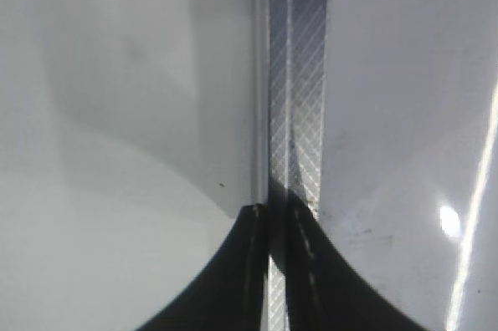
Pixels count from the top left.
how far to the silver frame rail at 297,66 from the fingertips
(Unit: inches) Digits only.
2.1

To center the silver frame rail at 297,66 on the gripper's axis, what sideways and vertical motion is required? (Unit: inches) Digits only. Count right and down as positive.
[0.2, -2.0]

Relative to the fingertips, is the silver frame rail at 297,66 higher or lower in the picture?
higher

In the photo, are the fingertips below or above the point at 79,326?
above

